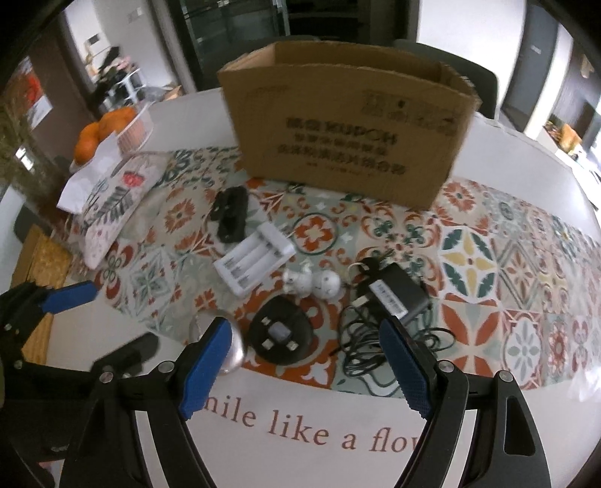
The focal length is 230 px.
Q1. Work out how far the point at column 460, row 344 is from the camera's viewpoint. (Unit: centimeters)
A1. About 18.1 cm

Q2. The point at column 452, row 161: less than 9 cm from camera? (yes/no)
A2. No

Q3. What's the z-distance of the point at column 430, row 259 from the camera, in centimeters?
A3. About 22.3 cm

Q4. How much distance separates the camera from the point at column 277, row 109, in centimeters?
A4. About 17.9 cm

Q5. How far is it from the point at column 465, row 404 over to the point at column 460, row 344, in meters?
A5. About 0.179 m

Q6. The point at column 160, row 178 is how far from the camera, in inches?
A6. About 12.8 in

